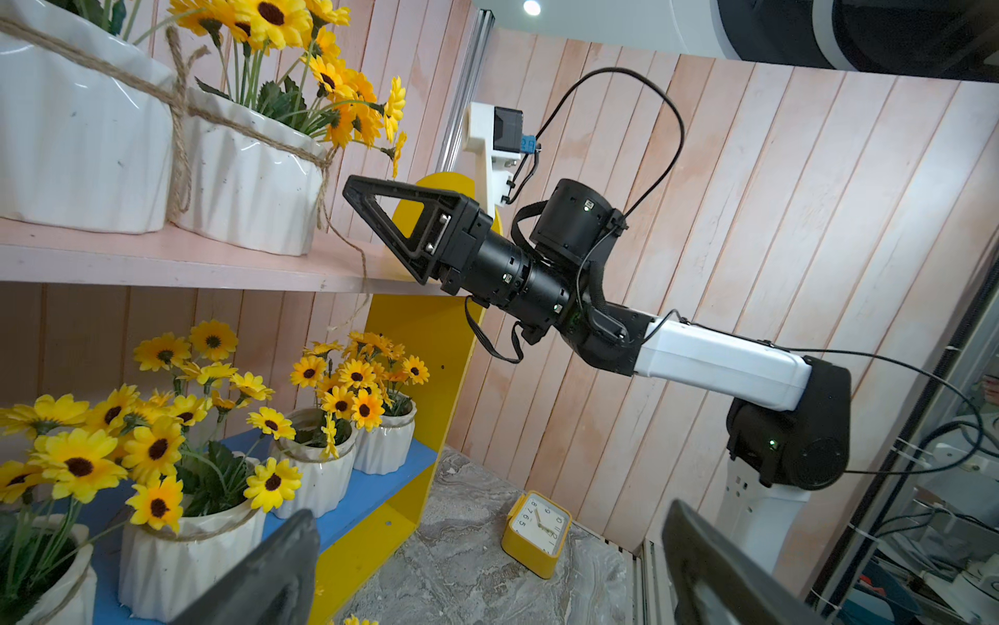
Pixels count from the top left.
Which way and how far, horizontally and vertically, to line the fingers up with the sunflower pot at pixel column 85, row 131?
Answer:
17.1 centimetres to the left, then 8.8 centimetres up.
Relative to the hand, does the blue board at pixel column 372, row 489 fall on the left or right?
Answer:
Left.
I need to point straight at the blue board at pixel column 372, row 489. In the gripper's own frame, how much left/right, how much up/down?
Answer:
14.9 centimetres to the left, then 28.9 centimetres down.
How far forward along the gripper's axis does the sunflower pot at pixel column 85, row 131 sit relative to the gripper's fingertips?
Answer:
10.3 centimetres.
